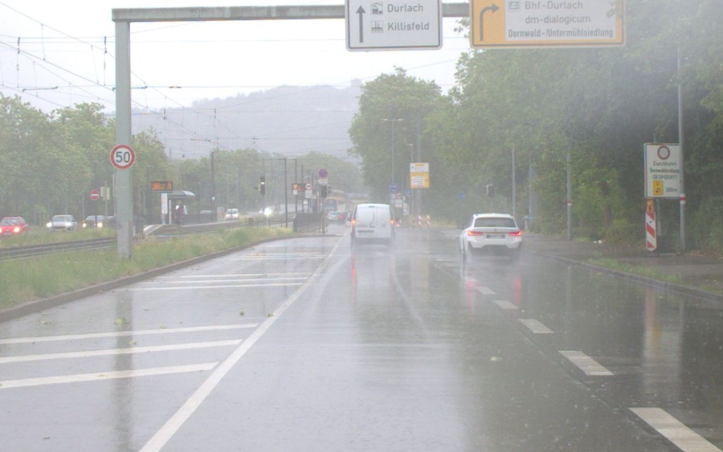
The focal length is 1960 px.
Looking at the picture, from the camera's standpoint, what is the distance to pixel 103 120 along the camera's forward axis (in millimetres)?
46317

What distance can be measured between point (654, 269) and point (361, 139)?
7734 mm

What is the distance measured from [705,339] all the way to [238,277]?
36.3ft

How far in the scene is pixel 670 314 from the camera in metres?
56.2

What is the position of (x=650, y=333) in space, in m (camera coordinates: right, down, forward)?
(6.80, 2.50, 45.78)

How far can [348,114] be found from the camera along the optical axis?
4609cm

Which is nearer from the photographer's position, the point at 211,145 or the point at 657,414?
the point at 211,145

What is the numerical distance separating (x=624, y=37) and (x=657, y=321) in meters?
13.2

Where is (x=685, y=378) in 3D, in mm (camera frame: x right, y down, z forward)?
(9446, 4415, 56791)

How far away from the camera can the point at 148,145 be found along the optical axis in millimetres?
46454

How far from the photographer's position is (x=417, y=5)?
45837 mm

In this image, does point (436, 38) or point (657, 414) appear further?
point (657, 414)

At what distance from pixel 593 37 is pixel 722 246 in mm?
11709

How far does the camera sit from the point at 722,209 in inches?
2226

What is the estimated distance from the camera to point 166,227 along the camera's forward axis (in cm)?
4665

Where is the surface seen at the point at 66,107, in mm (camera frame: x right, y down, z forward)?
(-6893, -2761, 46013)

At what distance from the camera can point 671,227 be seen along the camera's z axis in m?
55.9

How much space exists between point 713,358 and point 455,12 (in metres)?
10.1

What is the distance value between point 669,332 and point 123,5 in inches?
783

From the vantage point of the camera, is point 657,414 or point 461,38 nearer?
point 461,38

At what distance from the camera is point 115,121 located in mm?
46407
